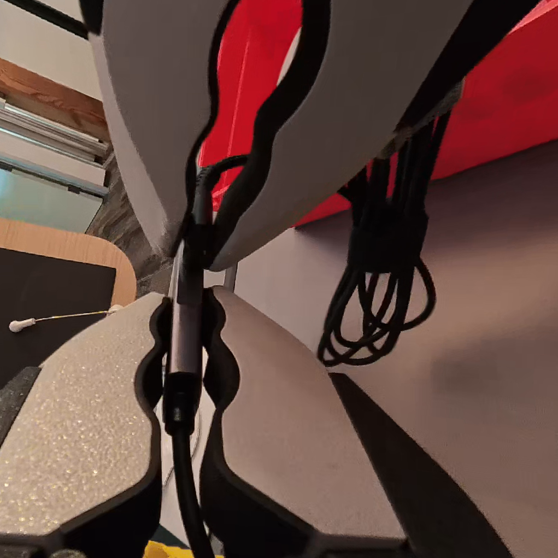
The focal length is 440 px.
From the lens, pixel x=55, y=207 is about 421 cm away.
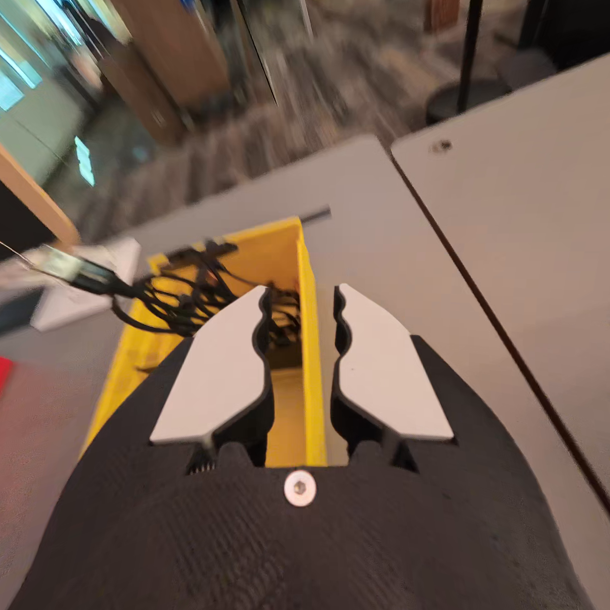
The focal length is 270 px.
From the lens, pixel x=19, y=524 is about 34 cm away.
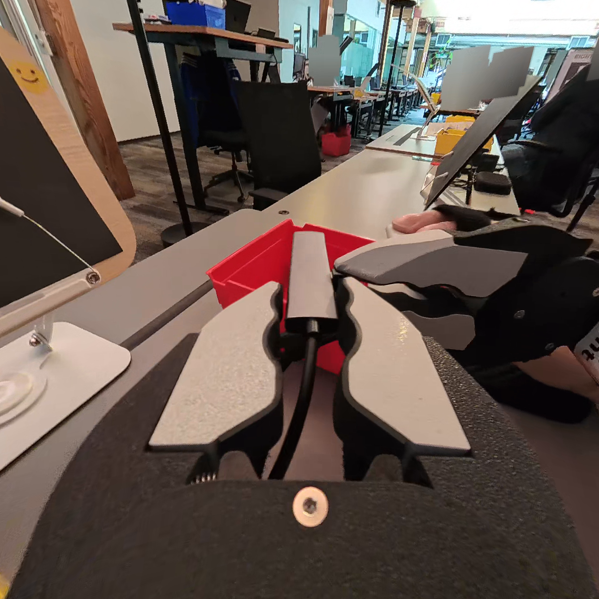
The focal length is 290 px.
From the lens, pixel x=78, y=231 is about 30 cm away.
